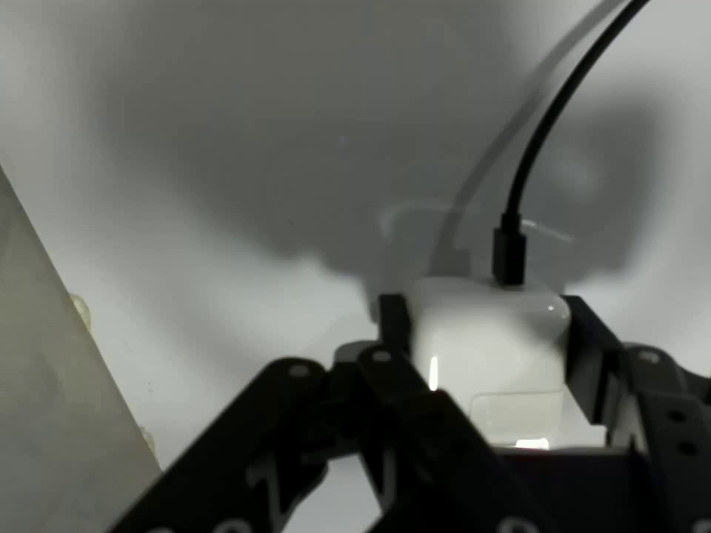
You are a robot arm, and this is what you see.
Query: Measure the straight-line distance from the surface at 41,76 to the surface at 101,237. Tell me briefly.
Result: Roughly 2.1 inches in a straight line.
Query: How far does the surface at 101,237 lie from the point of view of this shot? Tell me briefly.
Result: Close to 7.3 inches.
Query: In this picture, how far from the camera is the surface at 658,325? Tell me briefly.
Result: 6.8 inches from the camera.
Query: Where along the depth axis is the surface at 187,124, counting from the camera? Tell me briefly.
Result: About 6.9 inches from the camera.
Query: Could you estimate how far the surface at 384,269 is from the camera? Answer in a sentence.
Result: That's 7.0 inches.
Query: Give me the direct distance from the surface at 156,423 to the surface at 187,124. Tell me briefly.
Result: Approximately 4.2 inches.
